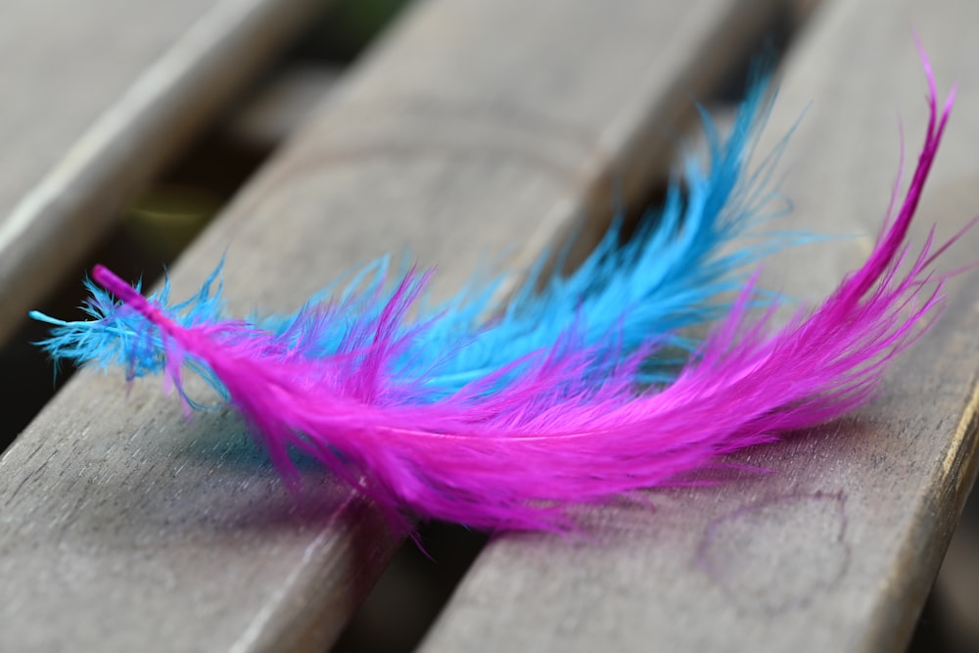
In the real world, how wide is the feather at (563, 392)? 25 millimeters
